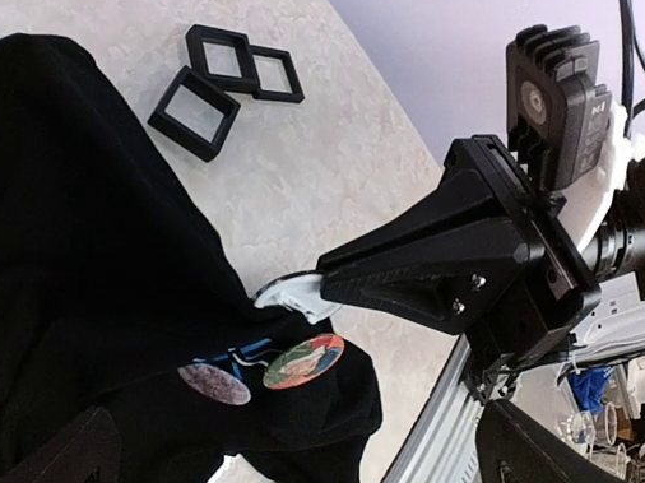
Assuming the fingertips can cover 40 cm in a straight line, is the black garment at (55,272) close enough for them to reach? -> Yes
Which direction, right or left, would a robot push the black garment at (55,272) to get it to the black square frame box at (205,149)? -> Right
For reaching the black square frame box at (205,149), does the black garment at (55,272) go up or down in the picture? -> Up
